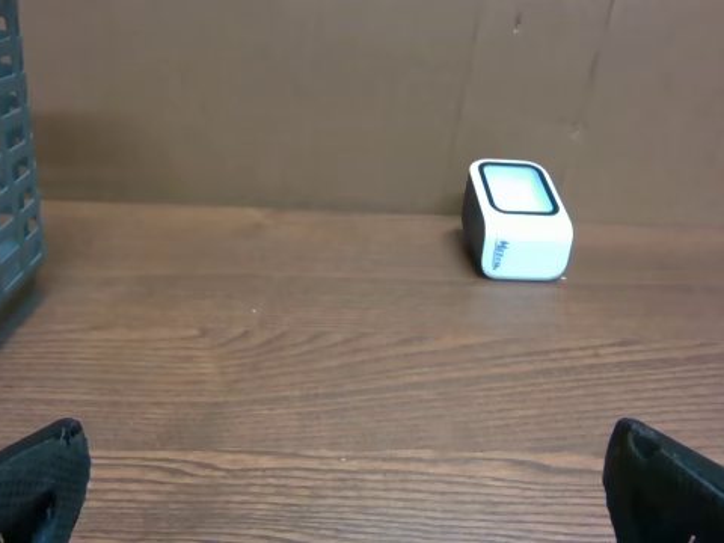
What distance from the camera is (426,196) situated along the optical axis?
24.89 inches

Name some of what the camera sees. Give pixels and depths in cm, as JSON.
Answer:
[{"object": "scanner", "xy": [518, 222], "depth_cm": 48.4}]

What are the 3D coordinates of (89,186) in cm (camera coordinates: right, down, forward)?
(-34.8, -10.9, 60.8)

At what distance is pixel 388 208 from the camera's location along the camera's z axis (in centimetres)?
63.9

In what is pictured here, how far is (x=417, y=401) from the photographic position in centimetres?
34.1

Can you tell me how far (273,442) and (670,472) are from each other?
25.7 centimetres

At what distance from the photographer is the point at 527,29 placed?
543 millimetres

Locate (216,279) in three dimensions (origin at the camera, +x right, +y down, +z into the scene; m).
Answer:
(-0.137, 0.008, 0.456)

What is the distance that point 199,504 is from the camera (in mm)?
257

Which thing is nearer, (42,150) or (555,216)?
(555,216)

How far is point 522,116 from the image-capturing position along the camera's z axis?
0.590 metres

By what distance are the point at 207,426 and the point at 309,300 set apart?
161 millimetres

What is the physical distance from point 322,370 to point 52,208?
42.0 cm

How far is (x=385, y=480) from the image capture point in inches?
11.15

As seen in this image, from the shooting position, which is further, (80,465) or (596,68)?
(596,68)

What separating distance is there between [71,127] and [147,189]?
0.360ft

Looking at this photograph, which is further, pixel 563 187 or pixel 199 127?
pixel 563 187

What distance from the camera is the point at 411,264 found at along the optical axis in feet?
1.680
